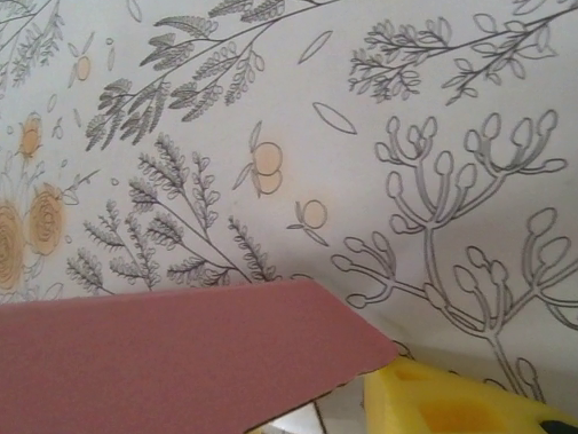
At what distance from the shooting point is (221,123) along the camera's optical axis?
0.411ft

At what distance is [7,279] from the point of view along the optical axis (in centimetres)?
20.9

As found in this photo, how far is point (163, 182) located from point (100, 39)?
65 millimetres

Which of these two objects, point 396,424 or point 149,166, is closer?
point 396,424

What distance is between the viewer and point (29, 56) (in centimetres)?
19.7

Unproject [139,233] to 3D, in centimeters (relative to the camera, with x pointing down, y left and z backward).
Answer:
(0.5, 4.9, -14.9)

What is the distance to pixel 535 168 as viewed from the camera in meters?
0.078

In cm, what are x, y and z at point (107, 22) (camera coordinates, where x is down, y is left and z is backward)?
(-7.0, 6.5, -16.0)

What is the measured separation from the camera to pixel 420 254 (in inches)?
3.58

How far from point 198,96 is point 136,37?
3.9cm

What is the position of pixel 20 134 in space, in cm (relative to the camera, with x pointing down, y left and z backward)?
(-3.7, 12.0, -20.2)

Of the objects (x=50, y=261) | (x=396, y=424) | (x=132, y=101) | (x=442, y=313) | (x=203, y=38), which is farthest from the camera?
(x=50, y=261)

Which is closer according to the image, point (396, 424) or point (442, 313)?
point (396, 424)

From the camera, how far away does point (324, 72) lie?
0.105 meters

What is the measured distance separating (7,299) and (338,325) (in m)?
0.184

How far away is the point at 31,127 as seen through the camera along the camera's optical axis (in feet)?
0.641

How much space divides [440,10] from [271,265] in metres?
0.070

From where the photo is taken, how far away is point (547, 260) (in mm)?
77

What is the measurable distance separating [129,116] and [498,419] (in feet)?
0.448

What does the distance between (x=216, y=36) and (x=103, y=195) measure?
7.2 centimetres

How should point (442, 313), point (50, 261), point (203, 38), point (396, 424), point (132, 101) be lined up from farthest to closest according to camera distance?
point (50, 261) → point (132, 101) → point (203, 38) → point (442, 313) → point (396, 424)

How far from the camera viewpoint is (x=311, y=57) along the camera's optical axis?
10.7cm

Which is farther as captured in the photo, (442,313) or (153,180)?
(153,180)
